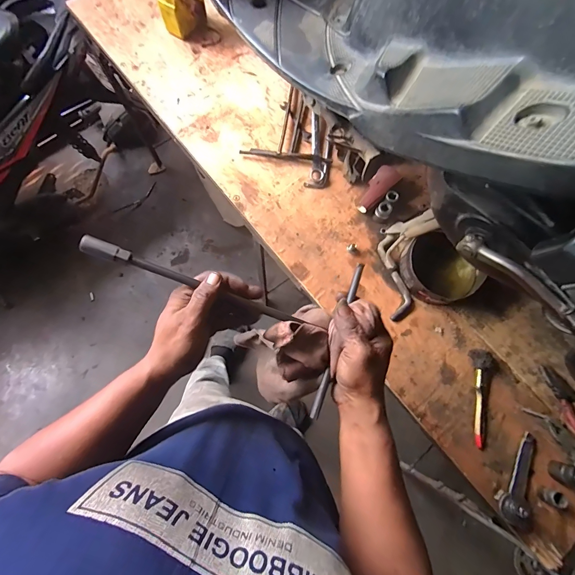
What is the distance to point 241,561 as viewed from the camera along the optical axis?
221 mm

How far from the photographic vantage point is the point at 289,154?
723 millimetres

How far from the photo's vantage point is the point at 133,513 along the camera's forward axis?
216mm

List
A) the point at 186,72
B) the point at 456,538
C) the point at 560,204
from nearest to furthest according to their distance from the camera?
the point at 560,204, the point at 186,72, the point at 456,538

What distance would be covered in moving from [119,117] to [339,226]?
50.86 inches

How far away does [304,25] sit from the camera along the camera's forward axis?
50.1 centimetres

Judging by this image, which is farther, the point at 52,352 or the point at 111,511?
the point at 52,352

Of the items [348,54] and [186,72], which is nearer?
[348,54]

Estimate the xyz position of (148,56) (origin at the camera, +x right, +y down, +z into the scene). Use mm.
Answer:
(-347, -575, 786)

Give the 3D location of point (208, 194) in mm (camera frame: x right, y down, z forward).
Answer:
(-360, -423, 1448)

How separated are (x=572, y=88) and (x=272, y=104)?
64.3 cm

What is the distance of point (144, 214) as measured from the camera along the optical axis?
144.9 cm

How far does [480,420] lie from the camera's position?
0.580 meters

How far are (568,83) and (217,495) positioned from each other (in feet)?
1.358

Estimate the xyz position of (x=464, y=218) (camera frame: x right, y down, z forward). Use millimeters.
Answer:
(204, -81, 385)

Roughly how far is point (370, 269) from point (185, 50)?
2.347 feet

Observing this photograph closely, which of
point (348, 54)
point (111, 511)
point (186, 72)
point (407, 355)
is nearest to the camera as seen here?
point (111, 511)

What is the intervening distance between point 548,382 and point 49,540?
0.727 m

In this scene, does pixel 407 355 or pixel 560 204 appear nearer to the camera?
pixel 560 204

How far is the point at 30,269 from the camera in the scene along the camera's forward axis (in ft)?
4.401

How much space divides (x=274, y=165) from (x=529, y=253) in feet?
1.754

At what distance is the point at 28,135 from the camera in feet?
3.219

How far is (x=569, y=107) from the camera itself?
23.4cm
